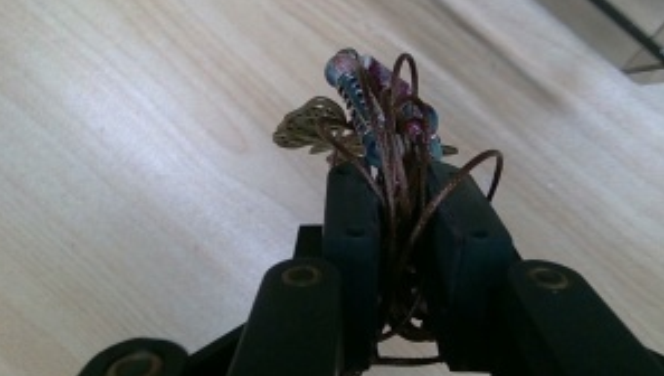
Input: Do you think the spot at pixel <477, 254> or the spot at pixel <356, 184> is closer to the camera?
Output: The spot at pixel <477, 254>.
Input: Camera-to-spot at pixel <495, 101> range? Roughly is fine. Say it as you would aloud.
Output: Seventeen centimetres.
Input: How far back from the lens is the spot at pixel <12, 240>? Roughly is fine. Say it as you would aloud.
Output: Nineteen centimetres.
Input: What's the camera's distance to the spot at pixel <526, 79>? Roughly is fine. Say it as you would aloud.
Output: Seventeen centimetres.
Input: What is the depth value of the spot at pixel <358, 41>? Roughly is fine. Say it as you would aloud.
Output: Seventeen centimetres.
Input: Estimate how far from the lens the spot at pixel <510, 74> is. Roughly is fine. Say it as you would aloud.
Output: Seventeen centimetres.
